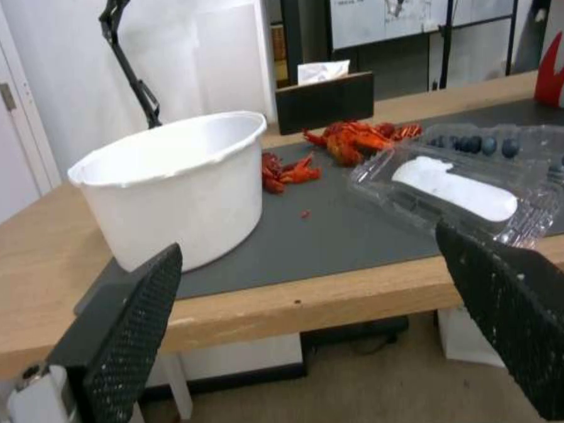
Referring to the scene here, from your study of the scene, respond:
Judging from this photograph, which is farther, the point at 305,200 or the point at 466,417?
the point at 466,417

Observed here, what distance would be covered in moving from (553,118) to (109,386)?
68.2 cm

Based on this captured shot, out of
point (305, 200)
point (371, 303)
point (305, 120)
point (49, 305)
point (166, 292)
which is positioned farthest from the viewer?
point (305, 120)

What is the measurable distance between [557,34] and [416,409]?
86.1 centimetres

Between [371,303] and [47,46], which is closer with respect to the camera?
[371,303]

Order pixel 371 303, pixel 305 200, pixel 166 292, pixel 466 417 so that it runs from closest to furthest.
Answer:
pixel 166 292
pixel 371 303
pixel 305 200
pixel 466 417

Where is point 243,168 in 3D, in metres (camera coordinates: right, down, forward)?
(-0.042, -0.034, 0.323)

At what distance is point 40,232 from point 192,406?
2.740 feet

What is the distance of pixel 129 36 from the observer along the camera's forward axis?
805 millimetres

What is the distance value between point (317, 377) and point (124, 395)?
1171 mm

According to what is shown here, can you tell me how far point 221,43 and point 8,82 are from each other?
48.2cm

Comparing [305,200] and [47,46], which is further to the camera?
[47,46]

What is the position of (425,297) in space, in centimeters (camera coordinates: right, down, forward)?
(12.2, 5.5, 26.0)

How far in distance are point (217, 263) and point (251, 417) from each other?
893 millimetres

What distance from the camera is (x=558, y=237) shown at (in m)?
0.276

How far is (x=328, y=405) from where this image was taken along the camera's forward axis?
1062 millimetres

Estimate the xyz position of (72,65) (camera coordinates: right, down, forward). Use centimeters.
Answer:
(-56.8, -29.8, 81.8)

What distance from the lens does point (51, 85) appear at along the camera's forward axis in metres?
0.830

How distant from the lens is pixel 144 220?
0.956ft

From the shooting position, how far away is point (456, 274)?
10.8 cm

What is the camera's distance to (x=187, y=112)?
2.852ft

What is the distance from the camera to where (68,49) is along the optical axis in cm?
80.6

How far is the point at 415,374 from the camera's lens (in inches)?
43.12
